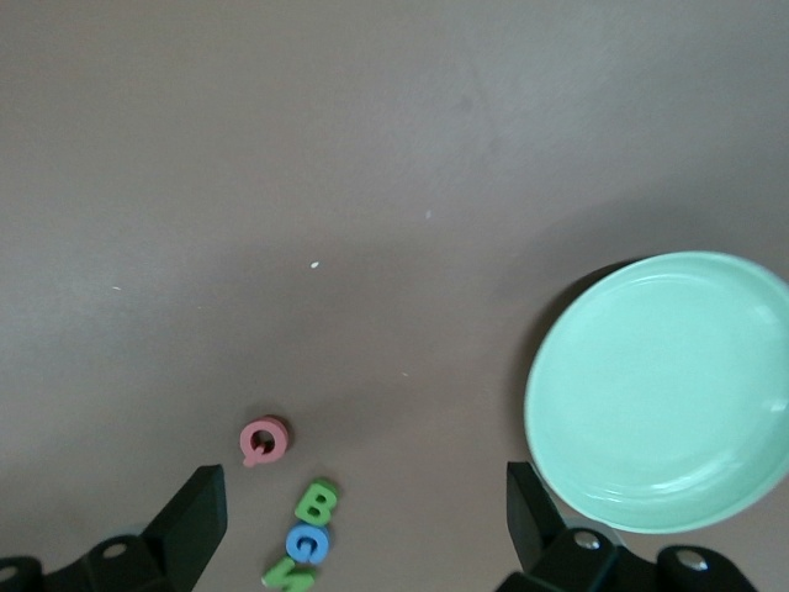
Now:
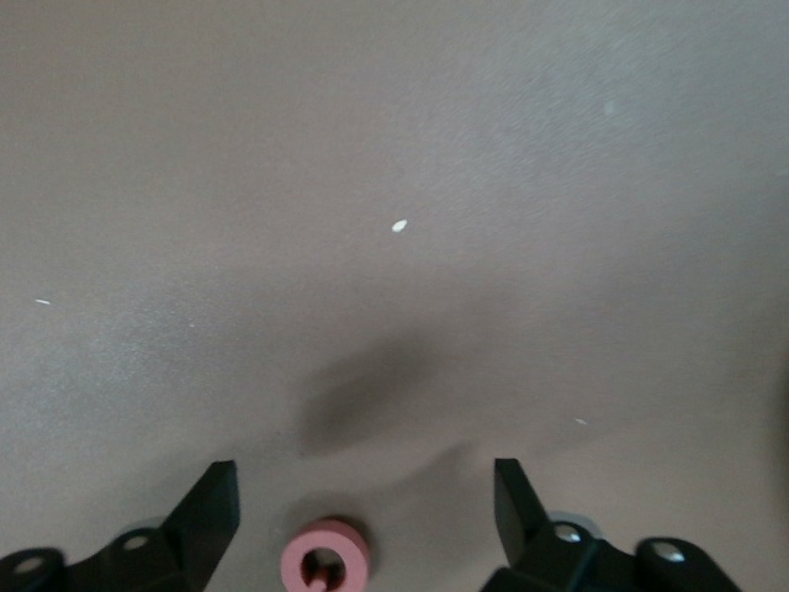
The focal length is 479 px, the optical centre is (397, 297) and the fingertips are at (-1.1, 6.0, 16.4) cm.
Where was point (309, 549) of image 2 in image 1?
[256, 430]
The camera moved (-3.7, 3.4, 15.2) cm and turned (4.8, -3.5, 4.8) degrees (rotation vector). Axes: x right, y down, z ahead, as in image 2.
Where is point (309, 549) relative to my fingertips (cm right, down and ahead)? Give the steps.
In image 1: (256, 430)
Lens distortion: small
With the camera's turn undone = (256, 430) rotated by (-4.8, 3.5, -4.8) degrees = (297, 482)
Disparity in y = 482 − 549 = -67 px
Pixels from centre = 482 − 297 = 185 px
Depth = (focal length × move down − pixels from centre × move ahead) / disparity = (479 × 3.4 − 185 × 15.2) / (-67) = (1628.6 − 2812) / (-67) = -1183.4 / (-67) = 17.7 cm
Right of the camera = (x − centre x) × depth / focal length = (309 − 397) × 17.7 / 479 = -3.3 cm
Down from the camera = (y − centre y) × depth / focal length = (549 − 297) × 17.7 / 479 = 9.3 cm
From the fingertips = (right, down, depth) − fingertips = (-3.3, 9.3, 17.7) − (-1.1, 6.0, 16.4) = (-2.2, 3.3, 1.3) cm
Is that point where the fingertips would close? no
